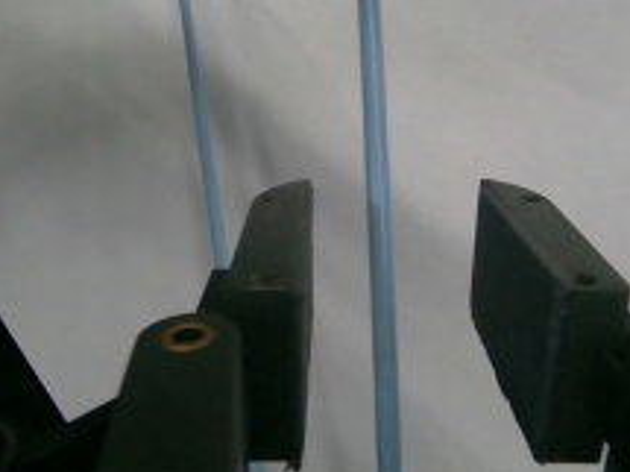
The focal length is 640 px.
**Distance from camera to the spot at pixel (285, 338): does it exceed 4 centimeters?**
Yes

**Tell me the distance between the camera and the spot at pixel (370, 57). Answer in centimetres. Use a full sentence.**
Looking through the camera, the spot at pixel (370, 57) is about 23.6 centimeters away.

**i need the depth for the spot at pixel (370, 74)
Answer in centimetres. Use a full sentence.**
Seen from the camera, the spot at pixel (370, 74) lies at a depth of 23.2 centimeters.

